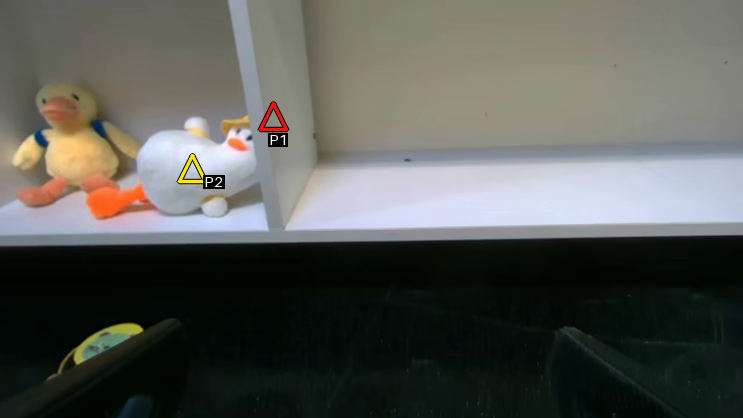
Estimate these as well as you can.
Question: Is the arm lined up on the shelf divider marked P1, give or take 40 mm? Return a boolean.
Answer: False

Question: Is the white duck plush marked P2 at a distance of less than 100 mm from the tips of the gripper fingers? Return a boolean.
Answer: False

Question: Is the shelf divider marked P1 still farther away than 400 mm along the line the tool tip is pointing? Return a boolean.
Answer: False

